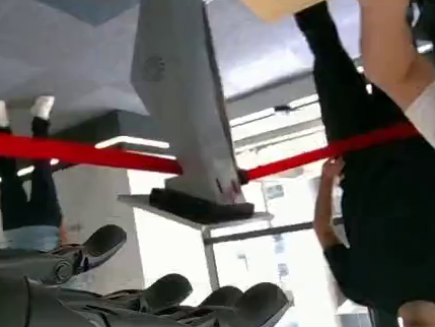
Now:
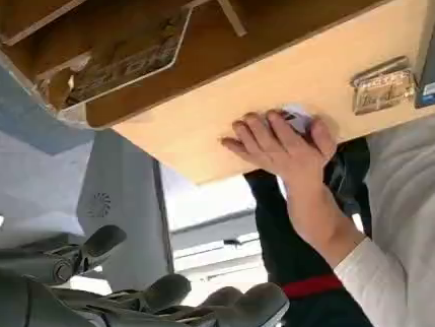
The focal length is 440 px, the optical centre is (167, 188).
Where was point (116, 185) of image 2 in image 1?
[169, 45]
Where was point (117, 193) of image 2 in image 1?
[170, 54]
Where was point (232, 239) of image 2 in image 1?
[285, 105]
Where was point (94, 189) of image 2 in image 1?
[147, 52]
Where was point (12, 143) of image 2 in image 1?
[55, 15]
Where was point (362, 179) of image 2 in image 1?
out of view
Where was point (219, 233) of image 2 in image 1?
[271, 98]
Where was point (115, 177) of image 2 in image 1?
[167, 37]
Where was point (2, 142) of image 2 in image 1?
[45, 15]
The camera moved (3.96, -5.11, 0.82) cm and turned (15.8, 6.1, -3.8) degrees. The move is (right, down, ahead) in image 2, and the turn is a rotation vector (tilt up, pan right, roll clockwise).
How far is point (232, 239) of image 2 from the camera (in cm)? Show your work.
Same point in image 1: (285, 105)
Lens distortion: small
Corrected for the turn = (285, 105) rotated by (-15.8, -6.1, 3.8) degrees = (236, 234)
Disparity in y = 234 - 239 = -5 px, too small to triangulate
Depth ≈ 369.5 cm
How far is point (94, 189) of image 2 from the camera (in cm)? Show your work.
Same point in image 1: (147, 52)
Lens distortion: small
Corrected for the turn = (147, 52) rotated by (-15.8, -6.1, 3.8) degrees = (106, 174)
Disparity in y = 174 - 189 = -15 px
Pixels from centre = 174 - 188 = -14 px
Depth = (focal length · move down - pixels from centre · move ahead) / disparity = (440 · (-5.11) - (-14) · 0.82) / (-15) = (-2248.4 - (-11.48)) / (-15) = -2236.92 / (-15) = 149.1 cm
